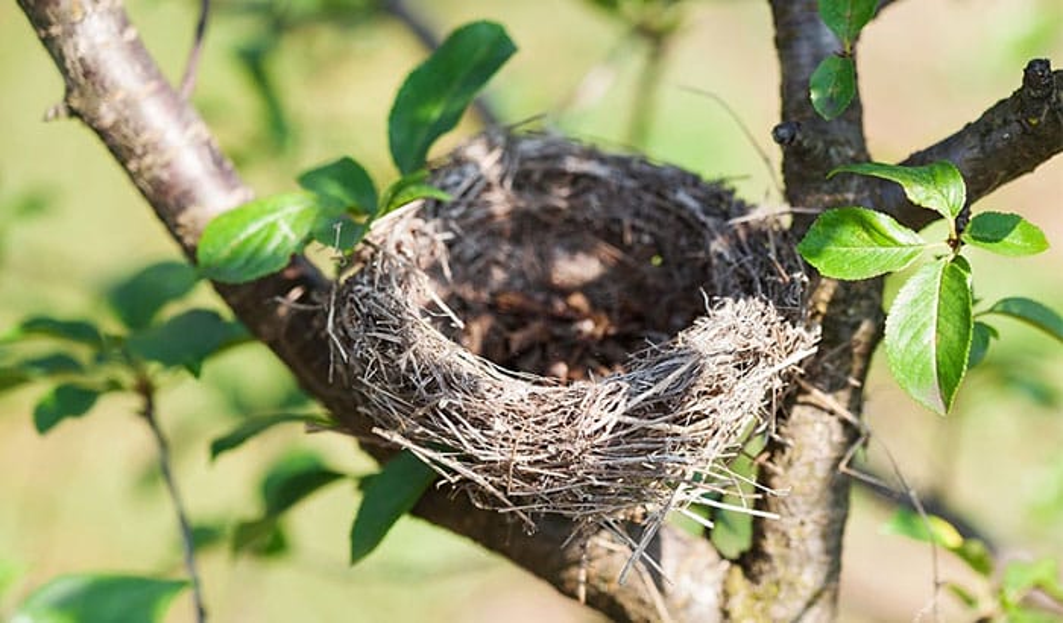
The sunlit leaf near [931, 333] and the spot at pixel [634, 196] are 18.6cm apart.
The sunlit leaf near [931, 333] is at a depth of 37.6cm.
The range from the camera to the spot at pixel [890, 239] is 38.3cm.
